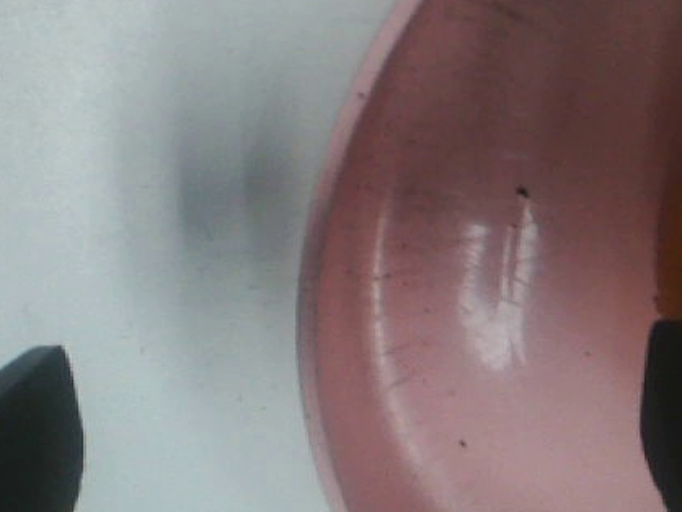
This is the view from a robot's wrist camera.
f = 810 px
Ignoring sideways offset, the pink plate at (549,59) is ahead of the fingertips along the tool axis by 39mm.
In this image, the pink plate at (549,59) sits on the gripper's right.
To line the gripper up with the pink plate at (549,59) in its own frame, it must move 41mm up.
